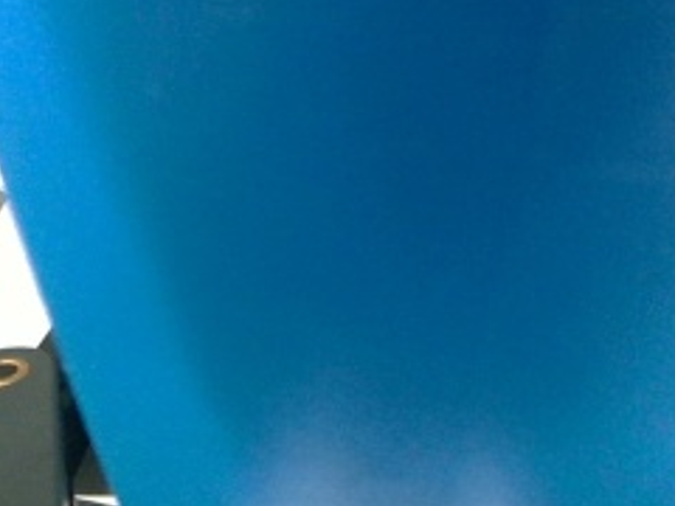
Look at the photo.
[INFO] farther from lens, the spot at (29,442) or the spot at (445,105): the spot at (29,442)
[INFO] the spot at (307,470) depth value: 67 mm
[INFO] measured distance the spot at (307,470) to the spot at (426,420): 14 mm
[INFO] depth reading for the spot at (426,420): 63 mm
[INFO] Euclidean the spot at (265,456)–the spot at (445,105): 41 mm
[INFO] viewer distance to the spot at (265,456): 66 mm
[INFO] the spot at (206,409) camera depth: 62 mm
